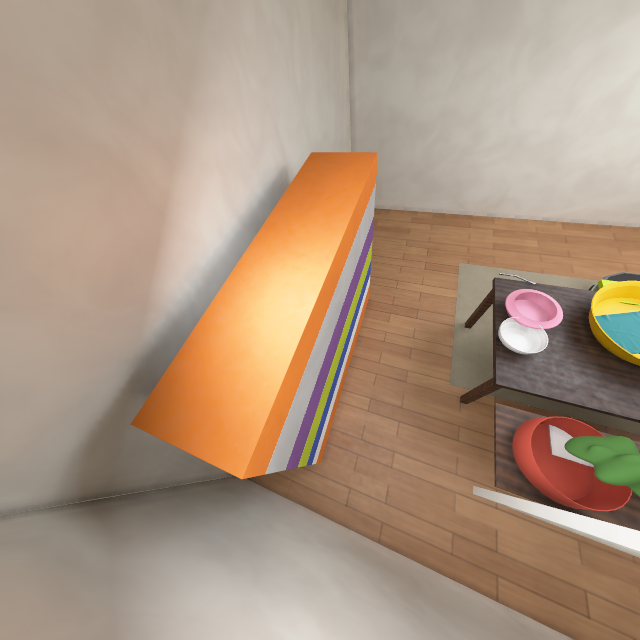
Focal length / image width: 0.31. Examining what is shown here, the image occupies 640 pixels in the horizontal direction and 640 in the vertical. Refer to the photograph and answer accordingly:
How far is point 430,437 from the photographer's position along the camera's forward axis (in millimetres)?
2061

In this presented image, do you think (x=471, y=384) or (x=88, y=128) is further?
(x=471, y=384)

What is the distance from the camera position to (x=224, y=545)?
3.287 ft

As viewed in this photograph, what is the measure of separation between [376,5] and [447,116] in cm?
119.6

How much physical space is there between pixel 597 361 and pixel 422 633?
183.5cm

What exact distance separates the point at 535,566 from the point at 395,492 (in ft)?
3.170

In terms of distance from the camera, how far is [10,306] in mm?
646

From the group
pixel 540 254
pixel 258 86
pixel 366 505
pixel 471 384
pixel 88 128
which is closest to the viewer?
pixel 88 128

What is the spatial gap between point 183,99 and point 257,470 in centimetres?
150.0

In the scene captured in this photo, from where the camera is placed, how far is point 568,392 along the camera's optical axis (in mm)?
1447

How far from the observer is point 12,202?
61.1 cm

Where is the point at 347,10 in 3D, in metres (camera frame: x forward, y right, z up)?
(2.182, 0.263, 2.961)

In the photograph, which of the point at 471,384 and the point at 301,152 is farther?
the point at 471,384

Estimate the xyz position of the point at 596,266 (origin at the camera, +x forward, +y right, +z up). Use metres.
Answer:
(2.672, 3.240, 0.627)

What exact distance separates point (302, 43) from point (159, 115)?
1494 mm

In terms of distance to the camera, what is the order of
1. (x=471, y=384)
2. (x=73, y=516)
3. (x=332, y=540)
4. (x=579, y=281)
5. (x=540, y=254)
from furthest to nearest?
(x=540, y=254) > (x=579, y=281) > (x=471, y=384) > (x=332, y=540) > (x=73, y=516)

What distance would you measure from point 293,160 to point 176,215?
1.241m

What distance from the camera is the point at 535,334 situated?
1628 mm

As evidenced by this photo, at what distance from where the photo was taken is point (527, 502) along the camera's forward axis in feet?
2.852

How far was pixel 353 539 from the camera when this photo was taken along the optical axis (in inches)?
64.89

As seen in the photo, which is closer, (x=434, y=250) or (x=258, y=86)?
(x=258, y=86)

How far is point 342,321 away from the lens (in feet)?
5.301

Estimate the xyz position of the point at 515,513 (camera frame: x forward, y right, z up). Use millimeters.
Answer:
(1734, 1487, -1472)
